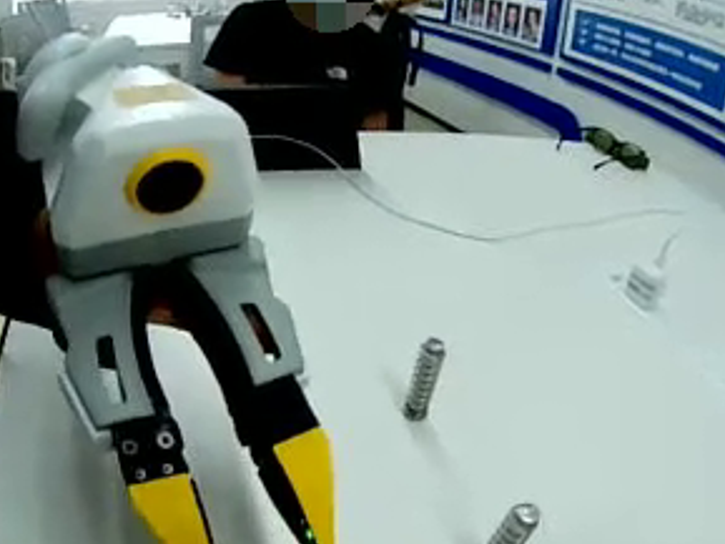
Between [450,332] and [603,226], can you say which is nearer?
[450,332]

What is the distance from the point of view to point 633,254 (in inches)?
23.85

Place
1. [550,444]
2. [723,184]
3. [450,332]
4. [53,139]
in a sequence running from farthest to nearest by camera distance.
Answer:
[723,184], [450,332], [550,444], [53,139]

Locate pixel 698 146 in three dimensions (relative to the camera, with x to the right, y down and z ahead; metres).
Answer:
(1.511, -0.581, 1.966)

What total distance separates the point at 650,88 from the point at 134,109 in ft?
8.56

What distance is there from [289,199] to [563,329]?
32.9 cm

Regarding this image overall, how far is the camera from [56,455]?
0.837 feet

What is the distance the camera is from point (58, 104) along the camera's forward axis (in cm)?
14.5

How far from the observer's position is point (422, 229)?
0.57 m

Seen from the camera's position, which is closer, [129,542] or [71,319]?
[71,319]

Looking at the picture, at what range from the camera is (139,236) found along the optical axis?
17.2 centimetres

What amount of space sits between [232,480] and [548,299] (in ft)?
1.11

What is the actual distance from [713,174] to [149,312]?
2411 mm

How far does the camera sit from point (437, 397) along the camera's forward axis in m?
0.35

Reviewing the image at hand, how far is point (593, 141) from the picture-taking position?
1.04m

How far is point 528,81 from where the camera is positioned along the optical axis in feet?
9.61

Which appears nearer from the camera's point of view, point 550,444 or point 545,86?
point 550,444

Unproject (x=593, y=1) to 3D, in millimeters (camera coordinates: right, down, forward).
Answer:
(1243, -1416, 2316)

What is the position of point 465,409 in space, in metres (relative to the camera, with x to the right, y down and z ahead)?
(0.070, 0.090, 0.341)

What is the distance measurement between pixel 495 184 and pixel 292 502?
0.64 meters

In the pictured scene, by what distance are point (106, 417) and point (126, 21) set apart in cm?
352.7

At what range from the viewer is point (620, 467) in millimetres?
311

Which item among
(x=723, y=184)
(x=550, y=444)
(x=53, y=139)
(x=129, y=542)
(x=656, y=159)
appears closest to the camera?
(x=53, y=139)
